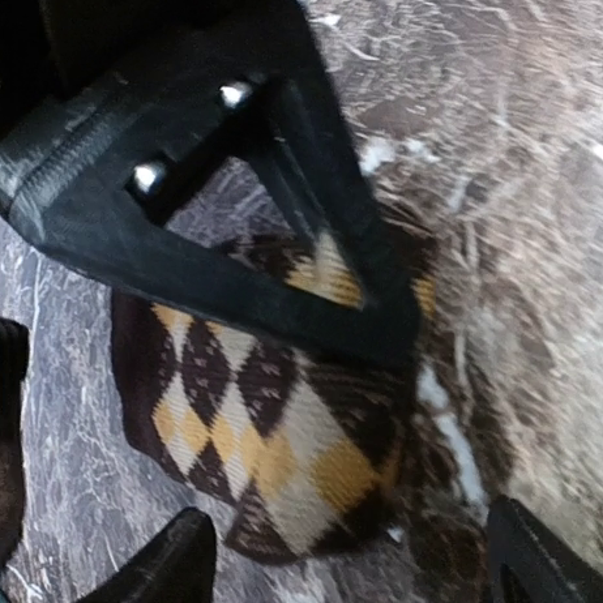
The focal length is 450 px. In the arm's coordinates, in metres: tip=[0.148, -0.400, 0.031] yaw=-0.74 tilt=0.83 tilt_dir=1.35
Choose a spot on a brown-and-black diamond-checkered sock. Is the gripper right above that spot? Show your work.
Brown-and-black diamond-checkered sock: pixel (290, 433)
Going straight down, the gripper lands at: (351, 525)
Offset right in the picture: about -0.009 m
Offset up in the picture: about 0.022 m
Picture right, in the arm's axes = (cos(yaw), sin(yaw)) = (cos(-0.74), sin(-0.74)) = (0.738, -0.674)
Picture up, in the arm's axes = (-sin(yaw), cos(yaw)) = (0.674, 0.738)
Move = offset right * picture right + offset up * picture up = -0.009 * (0.738, -0.674) + 0.022 * (0.674, 0.738) = (0.008, 0.022) m
New position = tip + move = (0.148, -0.400) + (0.008, 0.022) = (0.156, -0.378) m
Distance to move = sqrt(0.008^2 + 0.022^2) = 0.023 m
Lined up (within 0.02 m)? 0.023 >= 0.02, so no
